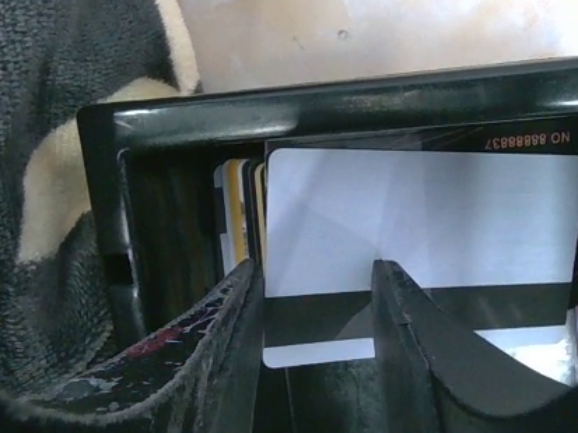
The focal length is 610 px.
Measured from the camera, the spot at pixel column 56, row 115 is 5.3 in away.
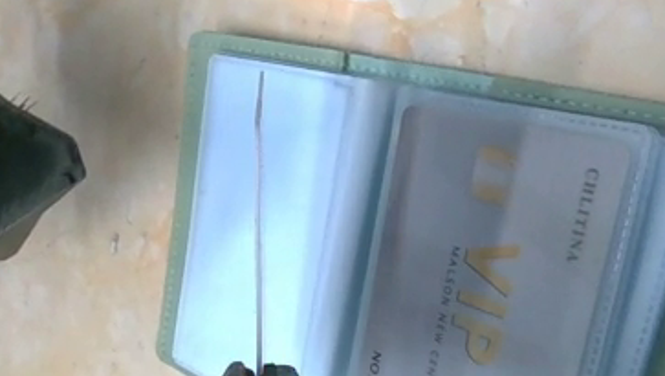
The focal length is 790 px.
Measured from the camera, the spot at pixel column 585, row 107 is 6.3 in away.
